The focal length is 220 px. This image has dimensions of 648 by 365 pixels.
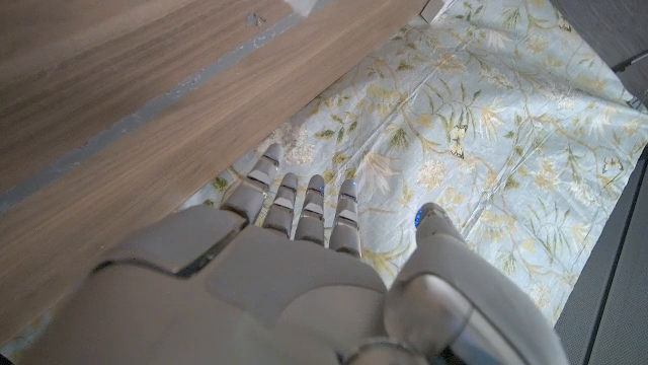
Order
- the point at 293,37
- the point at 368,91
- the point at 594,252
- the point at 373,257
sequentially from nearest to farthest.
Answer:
the point at 293,37, the point at 373,257, the point at 368,91, the point at 594,252

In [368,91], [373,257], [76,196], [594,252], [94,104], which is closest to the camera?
[94,104]

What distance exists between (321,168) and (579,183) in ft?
2.45

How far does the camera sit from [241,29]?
23.4 cm

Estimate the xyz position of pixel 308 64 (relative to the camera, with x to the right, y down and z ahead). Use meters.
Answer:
(-0.035, -0.207, 0.400)

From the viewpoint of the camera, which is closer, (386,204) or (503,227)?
(386,204)

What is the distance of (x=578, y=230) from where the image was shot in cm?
65.2

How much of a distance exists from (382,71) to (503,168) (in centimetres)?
41.3

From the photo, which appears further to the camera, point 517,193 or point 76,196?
point 517,193

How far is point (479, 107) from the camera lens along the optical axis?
597 mm

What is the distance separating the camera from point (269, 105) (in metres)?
0.41

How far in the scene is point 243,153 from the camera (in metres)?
0.48

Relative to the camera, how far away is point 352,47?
0.50 metres

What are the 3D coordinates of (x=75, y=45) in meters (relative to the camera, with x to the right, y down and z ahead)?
(-0.160, -0.085, 0.143)

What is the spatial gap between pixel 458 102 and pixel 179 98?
2.022ft

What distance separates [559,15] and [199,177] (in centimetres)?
113.1

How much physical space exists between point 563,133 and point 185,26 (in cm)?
90.5

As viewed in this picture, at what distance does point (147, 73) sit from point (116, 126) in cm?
5.6

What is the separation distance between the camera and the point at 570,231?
64.5 cm

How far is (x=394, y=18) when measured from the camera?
1.869 feet

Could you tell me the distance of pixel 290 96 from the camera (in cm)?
44.3

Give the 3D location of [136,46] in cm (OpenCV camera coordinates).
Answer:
(-14.5, -10.1, 17.0)

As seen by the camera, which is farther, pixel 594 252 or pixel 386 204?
pixel 594 252
